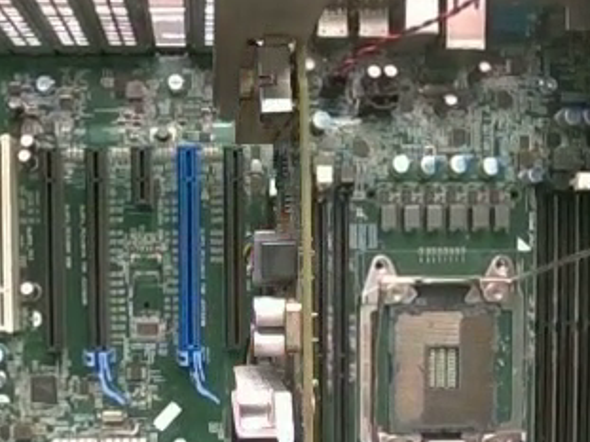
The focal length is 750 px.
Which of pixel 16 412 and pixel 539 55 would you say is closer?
pixel 16 412

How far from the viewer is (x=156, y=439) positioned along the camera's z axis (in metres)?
0.327

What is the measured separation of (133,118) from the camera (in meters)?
0.337

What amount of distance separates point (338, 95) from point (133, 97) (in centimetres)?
9.2

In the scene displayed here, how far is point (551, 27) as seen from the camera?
35.3cm

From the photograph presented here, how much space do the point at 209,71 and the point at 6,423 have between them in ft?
0.603

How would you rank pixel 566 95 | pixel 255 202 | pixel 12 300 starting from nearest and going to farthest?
pixel 12 300 → pixel 255 202 → pixel 566 95

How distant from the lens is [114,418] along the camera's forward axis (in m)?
0.322

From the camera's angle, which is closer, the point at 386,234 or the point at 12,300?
the point at 12,300

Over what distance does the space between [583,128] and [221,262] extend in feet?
0.586

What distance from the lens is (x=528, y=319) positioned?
1.157 ft

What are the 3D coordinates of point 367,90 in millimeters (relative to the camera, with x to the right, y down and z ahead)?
(32, -58, 350)

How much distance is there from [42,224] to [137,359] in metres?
0.074

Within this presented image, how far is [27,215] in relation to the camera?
327mm

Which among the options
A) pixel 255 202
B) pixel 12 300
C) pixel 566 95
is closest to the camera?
pixel 12 300

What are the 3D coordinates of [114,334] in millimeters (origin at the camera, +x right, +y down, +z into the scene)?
(-81, 51, 328)

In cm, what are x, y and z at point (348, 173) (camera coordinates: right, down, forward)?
(2.2, -2.0, 32.8)

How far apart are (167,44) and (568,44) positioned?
0.597ft

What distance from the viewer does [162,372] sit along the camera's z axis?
0.330m

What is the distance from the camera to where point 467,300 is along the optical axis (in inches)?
13.71

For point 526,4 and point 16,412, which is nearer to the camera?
point 16,412

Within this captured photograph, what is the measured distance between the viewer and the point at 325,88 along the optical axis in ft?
1.128
